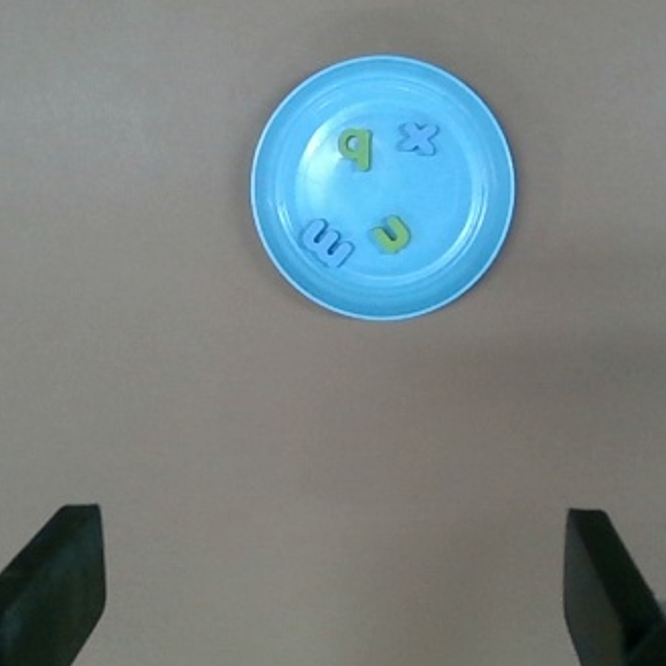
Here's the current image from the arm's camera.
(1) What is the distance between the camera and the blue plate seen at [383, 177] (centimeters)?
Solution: About 61.3 centimeters from the camera.
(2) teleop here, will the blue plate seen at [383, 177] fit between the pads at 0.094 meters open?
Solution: No.
